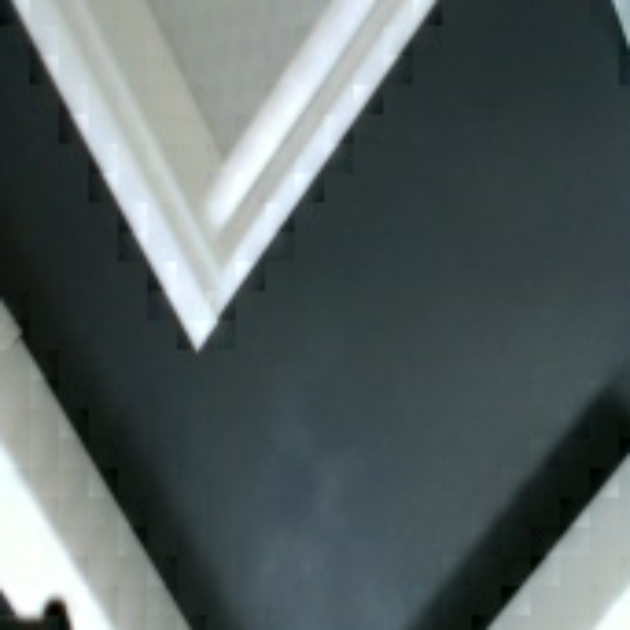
The spot at pixel (399, 506) has a depth from the camera of 20.4 cm.
The dark table at pixel (392, 418) has a depth from the camera of 19.9 cm.
The spot at pixel (370, 134) has a depth from the camera of 18.5 cm.
